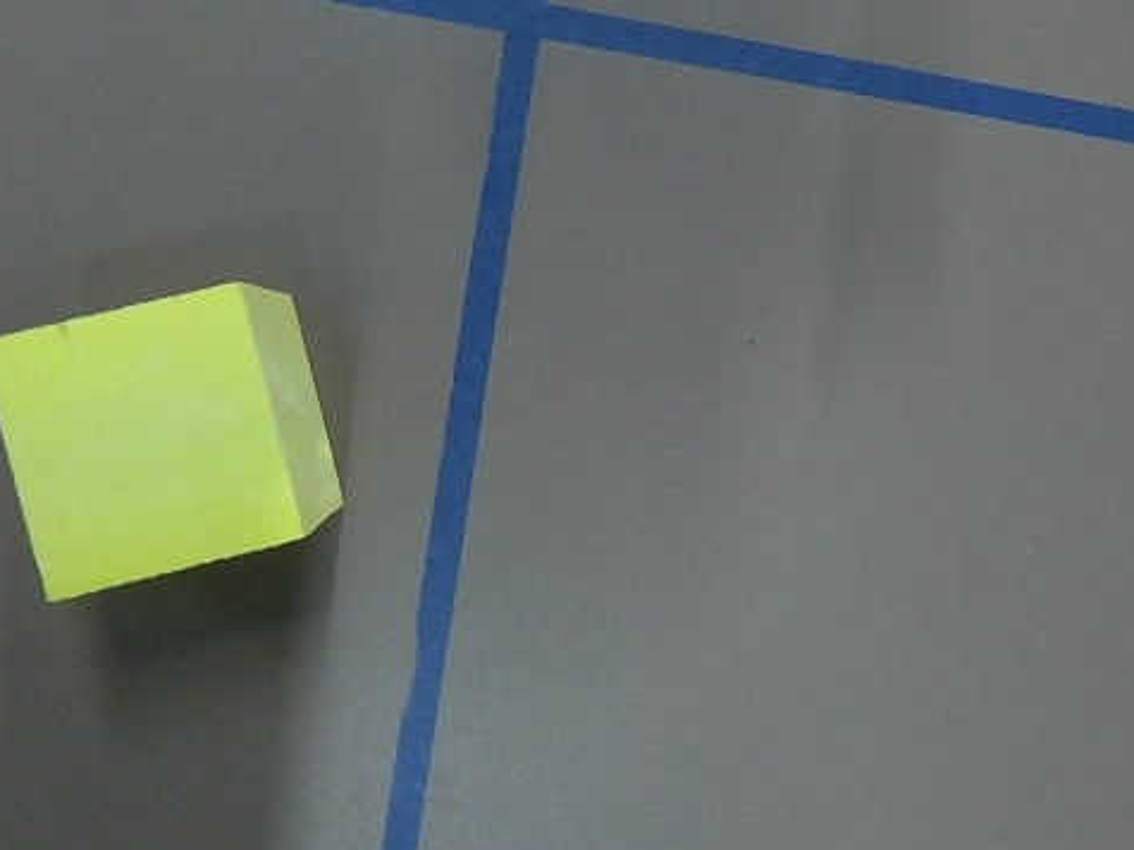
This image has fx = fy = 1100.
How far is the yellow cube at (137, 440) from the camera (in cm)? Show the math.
True size ~ 7.6 cm
Endpoints: (13, 472), (316, 396)
Size in the image = sqrt((316 - 13)**2 + (472 - 396)**2) = 312 px
Depth = focal length * true size / size in the image = 1100 * 7.6 / 312 = 26.8 cm
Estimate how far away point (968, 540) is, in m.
0.339
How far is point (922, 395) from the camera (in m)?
0.336
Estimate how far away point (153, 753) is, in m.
0.315
